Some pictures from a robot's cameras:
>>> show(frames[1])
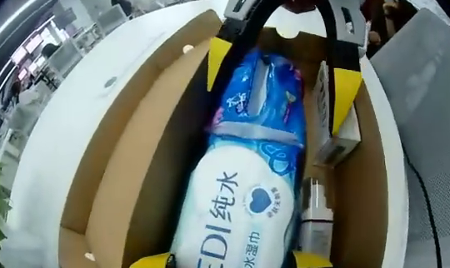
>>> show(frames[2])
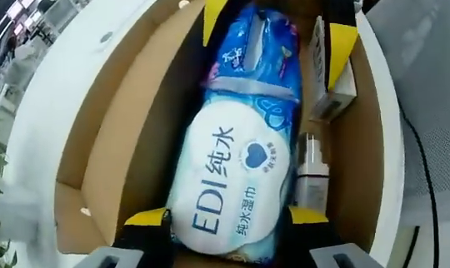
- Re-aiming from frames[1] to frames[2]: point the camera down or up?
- down
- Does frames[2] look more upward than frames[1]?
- no
